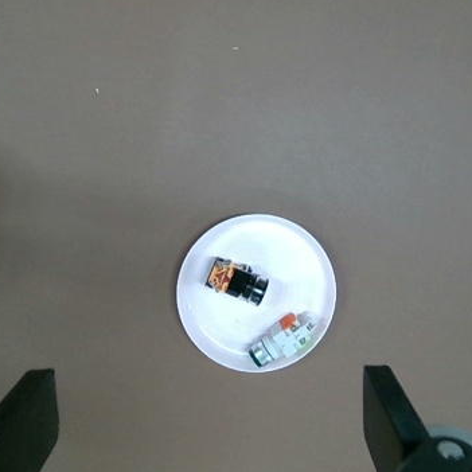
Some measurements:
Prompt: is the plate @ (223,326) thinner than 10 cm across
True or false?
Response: false

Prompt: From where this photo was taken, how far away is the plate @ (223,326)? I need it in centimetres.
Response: 61.4 cm

